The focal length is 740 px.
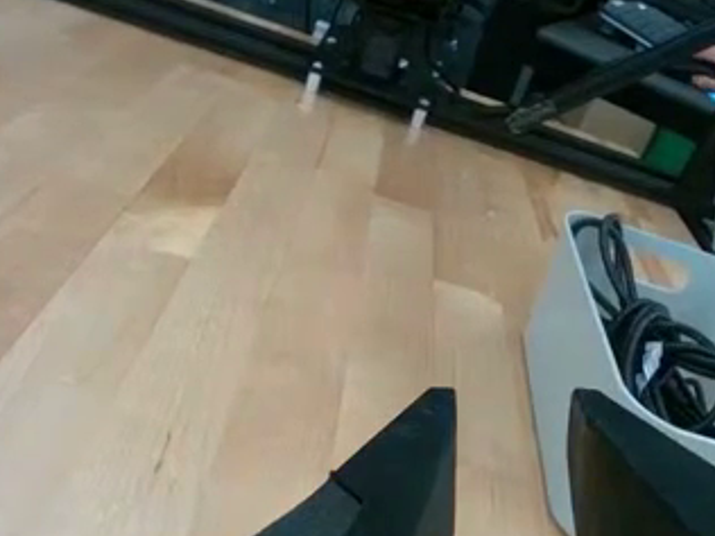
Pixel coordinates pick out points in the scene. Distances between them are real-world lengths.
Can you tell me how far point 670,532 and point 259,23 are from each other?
82.1cm

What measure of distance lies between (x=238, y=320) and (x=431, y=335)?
0.372 ft

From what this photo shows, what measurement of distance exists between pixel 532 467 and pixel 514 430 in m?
0.03

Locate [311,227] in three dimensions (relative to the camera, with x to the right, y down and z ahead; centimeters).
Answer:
(-2.9, -2.7, 50.2)

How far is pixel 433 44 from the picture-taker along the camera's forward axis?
71.9 centimetres

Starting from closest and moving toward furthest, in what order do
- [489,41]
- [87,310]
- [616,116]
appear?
1. [87,310]
2. [616,116]
3. [489,41]

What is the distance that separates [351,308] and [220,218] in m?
0.11

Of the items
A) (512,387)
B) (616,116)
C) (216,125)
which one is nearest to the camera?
(512,387)

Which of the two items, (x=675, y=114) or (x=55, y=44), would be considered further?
(x=675, y=114)

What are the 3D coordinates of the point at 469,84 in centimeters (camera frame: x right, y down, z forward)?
(18.8, -30.2, 120.5)

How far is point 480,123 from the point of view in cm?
77.0

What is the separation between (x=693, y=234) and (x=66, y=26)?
0.64 meters

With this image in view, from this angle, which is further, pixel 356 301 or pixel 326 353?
pixel 356 301

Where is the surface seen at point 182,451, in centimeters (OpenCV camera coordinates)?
(-7.1, 7.5, 30.7)

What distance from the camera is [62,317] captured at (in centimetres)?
35.4

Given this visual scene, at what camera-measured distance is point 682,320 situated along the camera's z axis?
452 mm

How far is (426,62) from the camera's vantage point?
2.389 ft

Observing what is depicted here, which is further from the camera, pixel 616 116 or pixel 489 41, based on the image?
pixel 489 41

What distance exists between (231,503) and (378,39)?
535 millimetres

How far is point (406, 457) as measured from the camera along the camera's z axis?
7.9cm

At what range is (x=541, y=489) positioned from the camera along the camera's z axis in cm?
34.6

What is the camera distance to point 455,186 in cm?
64.6

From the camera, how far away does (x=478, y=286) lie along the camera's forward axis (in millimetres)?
503
